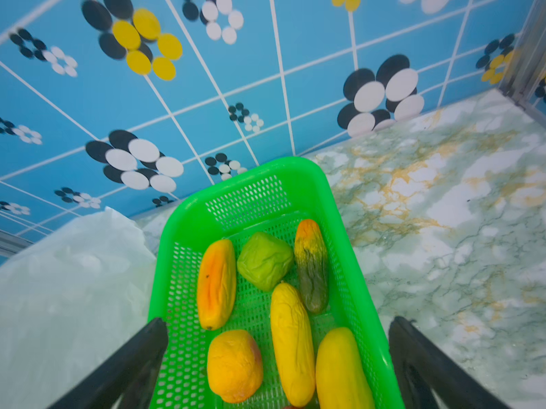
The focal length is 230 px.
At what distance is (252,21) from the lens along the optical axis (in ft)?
1.019

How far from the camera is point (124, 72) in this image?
1.137 ft

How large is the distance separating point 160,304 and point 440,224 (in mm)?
391

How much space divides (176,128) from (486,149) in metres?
0.515

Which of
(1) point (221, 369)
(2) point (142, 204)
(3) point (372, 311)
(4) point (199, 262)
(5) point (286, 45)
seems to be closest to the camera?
(3) point (372, 311)

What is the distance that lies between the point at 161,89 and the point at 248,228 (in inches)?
10.31

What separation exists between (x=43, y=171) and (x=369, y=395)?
26.10 inches

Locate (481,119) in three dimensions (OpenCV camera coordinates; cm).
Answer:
(34.5, -13.3, 36.9)

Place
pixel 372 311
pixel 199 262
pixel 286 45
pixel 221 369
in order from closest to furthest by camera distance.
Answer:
pixel 372 311, pixel 221 369, pixel 286 45, pixel 199 262

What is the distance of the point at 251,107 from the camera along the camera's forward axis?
1.338 feet

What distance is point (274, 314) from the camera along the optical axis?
0.289 meters

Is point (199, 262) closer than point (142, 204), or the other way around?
point (199, 262)

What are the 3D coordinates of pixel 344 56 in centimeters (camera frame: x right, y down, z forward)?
(11.3, -22.0, 35.4)

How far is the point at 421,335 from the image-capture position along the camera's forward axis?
3.01 inches

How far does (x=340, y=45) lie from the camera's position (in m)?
0.342

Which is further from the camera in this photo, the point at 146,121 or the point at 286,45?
the point at 146,121

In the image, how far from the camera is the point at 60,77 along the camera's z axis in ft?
1.134

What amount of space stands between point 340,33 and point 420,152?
220 millimetres

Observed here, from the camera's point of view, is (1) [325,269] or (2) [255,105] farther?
(2) [255,105]

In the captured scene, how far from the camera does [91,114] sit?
1.290 ft

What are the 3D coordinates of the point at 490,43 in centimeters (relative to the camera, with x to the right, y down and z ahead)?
(34.8, -24.3, 35.3)

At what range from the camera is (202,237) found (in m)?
0.405

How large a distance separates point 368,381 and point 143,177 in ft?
1.727
